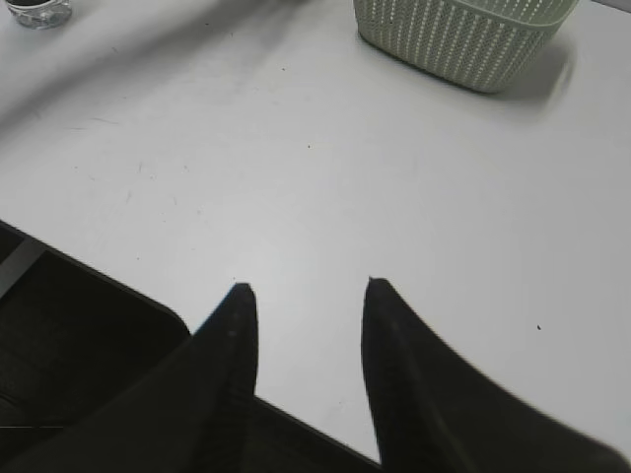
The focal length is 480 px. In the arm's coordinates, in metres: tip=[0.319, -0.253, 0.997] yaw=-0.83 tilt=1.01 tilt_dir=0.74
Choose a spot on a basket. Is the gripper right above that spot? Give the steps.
Basket: at (476, 43)
Where the gripper would land: (308, 450)
Offset right in the picture ~ 0.154 m
Offset up in the picture ~ 0.320 m
Picture right, in the arm's axes = (cos(yaw), sin(yaw)) = (cos(-0.83), sin(-0.83)) = (0.675, -0.738)
Picture up, in the arm's axes = (-sin(yaw), cos(yaw)) = (0.738, 0.675)
Move = offset right * picture right + offset up * picture up = 0.154 * (0.675, -0.738) + 0.320 * (0.738, 0.675) = (0.340, 0.102) m
Goal = tip + move = (0.319, -0.253) + (0.340, 0.102) = (0.659, -0.151) m
Distance to move = sqrt(0.340**2 + 0.102**2) = 0.355 m
Lined up (within 0.02 m)? 0.355 >= 0.02, so no
